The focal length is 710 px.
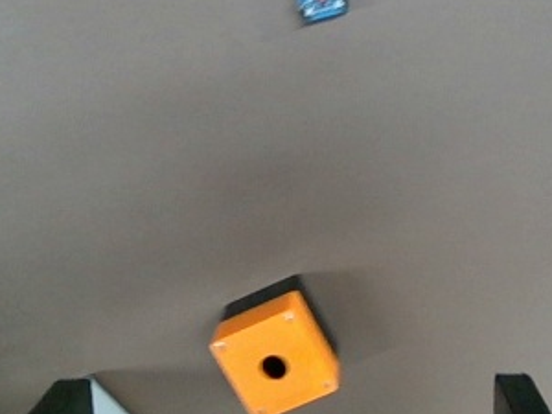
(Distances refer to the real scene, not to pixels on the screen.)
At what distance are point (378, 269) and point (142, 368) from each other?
0.741 feet

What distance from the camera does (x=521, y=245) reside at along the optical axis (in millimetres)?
573

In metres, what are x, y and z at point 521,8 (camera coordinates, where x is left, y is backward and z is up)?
(-0.184, -0.507, 0.148)

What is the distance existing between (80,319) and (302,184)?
229 mm

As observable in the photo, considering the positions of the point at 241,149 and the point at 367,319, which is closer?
the point at 241,149

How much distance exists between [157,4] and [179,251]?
0.664 feet

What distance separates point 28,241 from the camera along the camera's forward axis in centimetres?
62.0

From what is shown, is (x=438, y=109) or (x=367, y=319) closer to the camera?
(x=438, y=109)

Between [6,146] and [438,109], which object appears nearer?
[438,109]

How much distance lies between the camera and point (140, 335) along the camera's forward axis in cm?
63.9

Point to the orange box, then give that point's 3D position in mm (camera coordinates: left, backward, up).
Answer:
(275,350), at (-1, -558, -108)

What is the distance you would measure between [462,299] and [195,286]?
0.22m

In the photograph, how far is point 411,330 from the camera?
611mm

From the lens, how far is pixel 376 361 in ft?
2.05

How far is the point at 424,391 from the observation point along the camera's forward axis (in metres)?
0.63

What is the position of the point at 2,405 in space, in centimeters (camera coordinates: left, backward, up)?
(24.2, -67.9, -17.5)

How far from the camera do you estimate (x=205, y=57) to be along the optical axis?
1.800 ft

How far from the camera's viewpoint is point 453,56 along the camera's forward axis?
526 millimetres
